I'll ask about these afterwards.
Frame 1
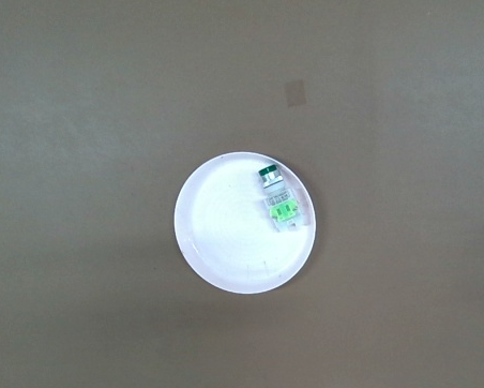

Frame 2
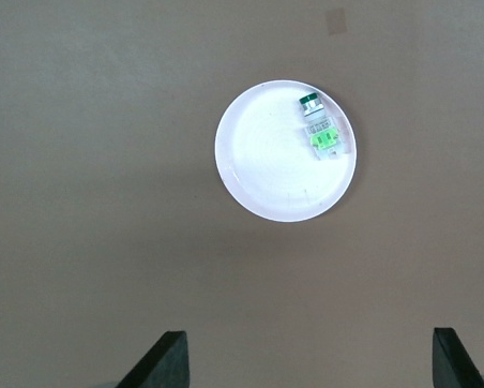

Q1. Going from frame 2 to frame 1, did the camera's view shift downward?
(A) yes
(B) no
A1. (B) no

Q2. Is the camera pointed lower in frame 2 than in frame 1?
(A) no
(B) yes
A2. (B) yes

